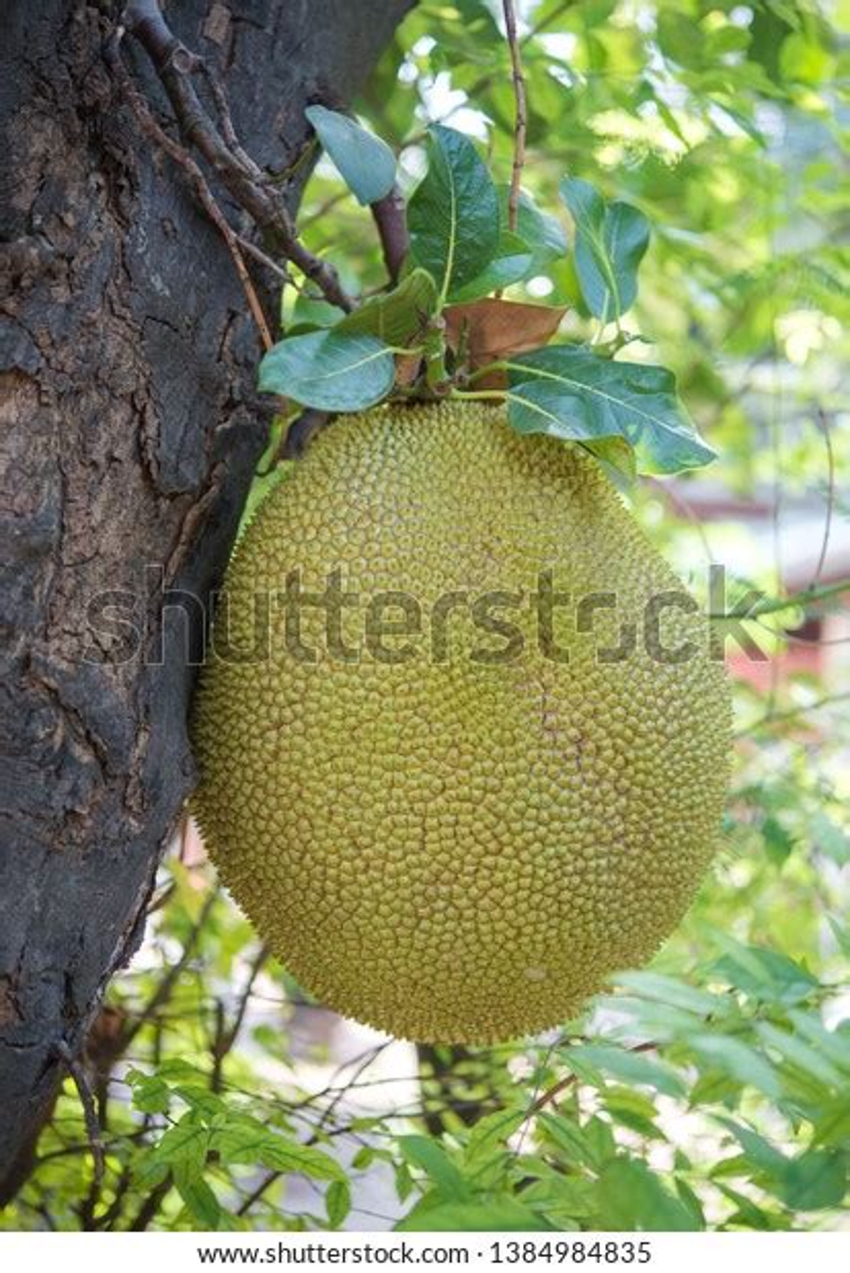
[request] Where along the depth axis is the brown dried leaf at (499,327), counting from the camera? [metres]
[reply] 1.45 m
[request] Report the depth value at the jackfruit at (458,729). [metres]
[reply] 1.34 m
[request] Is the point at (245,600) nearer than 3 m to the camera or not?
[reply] Yes
